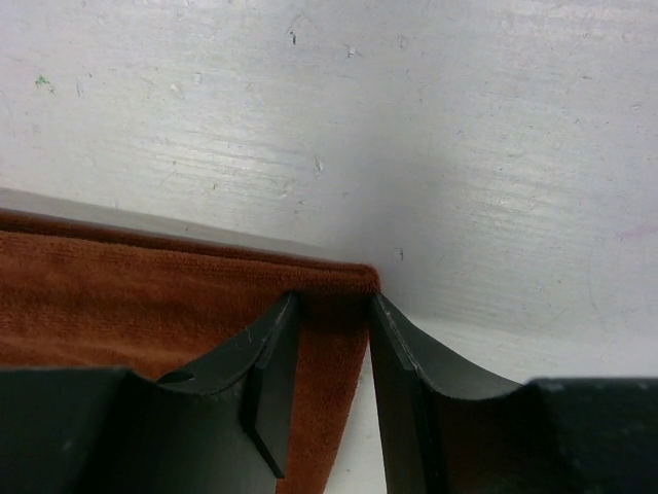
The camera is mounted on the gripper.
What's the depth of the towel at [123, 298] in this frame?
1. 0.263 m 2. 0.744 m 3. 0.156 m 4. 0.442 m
3
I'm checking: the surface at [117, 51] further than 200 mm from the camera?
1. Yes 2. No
2
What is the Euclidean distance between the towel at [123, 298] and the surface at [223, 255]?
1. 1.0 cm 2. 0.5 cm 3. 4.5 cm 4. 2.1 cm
3
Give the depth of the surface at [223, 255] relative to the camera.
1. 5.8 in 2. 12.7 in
1
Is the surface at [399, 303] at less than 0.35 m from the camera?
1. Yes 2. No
1
